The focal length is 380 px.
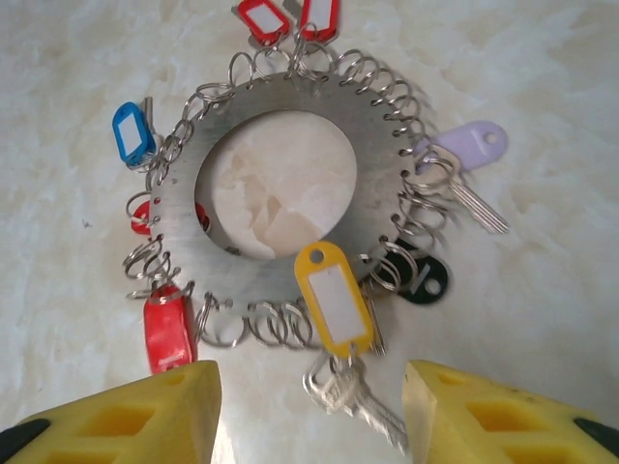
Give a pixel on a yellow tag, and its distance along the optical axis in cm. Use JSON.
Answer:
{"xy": [331, 295], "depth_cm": 15.5}

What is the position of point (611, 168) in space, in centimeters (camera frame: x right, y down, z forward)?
(12.9, -2.9, 16.1)

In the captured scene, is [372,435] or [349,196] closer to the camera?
[372,435]

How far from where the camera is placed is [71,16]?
0.997ft

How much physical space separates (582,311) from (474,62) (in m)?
0.130

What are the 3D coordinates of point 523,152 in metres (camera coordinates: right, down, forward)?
(0.098, -0.038, 0.173)

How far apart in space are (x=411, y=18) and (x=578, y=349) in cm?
18.7

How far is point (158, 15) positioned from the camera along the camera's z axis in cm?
27.5

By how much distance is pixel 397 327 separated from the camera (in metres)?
0.163

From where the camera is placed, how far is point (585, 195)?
0.525ft

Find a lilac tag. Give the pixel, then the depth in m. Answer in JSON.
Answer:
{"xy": [471, 145], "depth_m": 0.181}

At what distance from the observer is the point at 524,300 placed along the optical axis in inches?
6.05

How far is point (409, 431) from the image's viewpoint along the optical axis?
3.47 inches

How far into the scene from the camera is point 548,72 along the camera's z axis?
0.182m

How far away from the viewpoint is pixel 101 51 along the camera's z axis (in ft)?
0.915

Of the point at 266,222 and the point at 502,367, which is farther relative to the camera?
the point at 266,222

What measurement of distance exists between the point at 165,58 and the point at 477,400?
0.274 meters

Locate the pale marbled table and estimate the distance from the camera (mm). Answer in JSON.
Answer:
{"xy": [542, 97], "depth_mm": 179}

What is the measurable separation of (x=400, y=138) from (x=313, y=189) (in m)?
0.051

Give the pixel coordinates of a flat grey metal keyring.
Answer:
(377,145)

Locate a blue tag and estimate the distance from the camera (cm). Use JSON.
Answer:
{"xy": [131, 131], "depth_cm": 23.8}

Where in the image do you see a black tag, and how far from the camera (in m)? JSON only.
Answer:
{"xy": [423, 280], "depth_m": 0.165}

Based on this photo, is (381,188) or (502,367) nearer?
(502,367)
